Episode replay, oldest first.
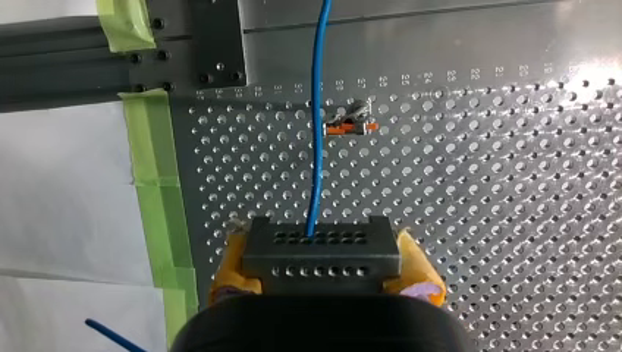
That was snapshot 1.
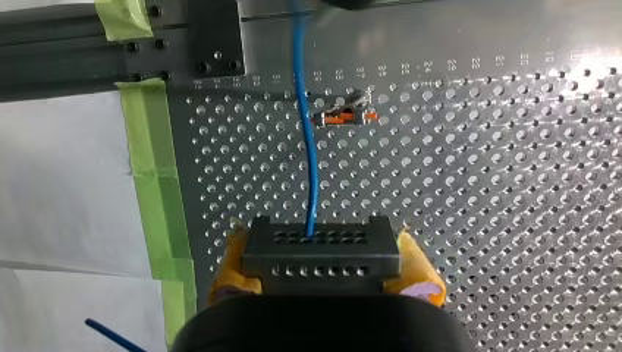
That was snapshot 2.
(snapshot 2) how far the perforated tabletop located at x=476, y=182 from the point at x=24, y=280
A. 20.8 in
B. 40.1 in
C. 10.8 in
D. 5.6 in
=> A
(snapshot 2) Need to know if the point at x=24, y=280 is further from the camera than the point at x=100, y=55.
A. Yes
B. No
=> A
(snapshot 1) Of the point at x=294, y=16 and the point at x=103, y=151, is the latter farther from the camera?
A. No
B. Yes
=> B
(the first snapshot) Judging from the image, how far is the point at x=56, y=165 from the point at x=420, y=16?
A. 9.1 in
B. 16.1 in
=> B
